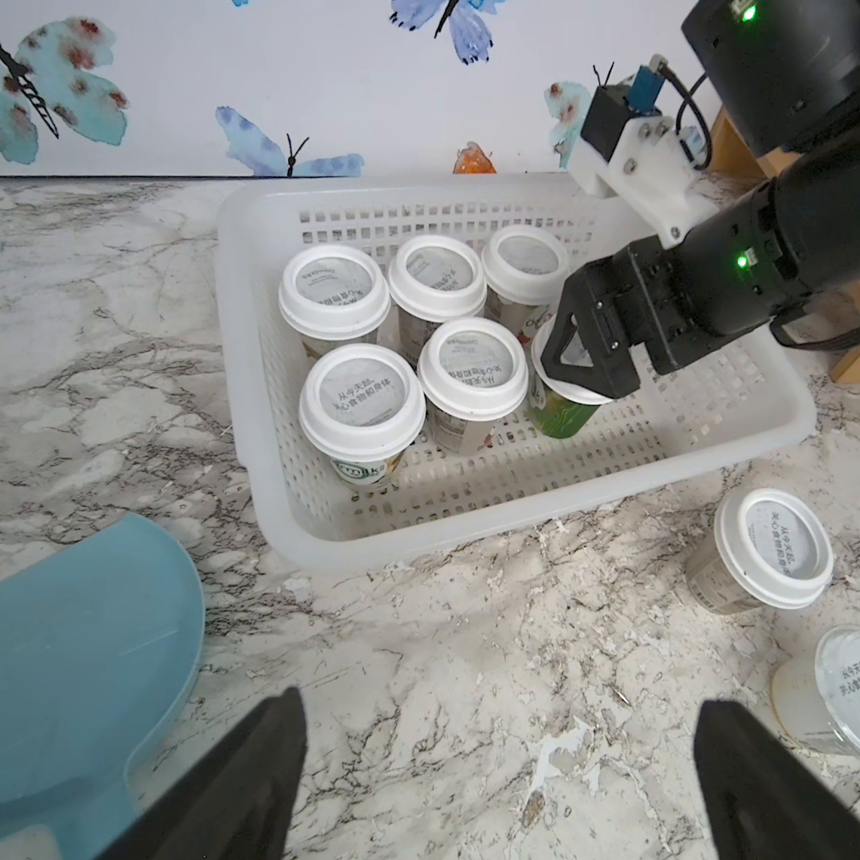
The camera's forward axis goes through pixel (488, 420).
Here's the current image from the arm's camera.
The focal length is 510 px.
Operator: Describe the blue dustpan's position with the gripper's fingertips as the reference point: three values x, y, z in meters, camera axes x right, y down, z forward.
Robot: (-0.244, 0.068, 0.166)
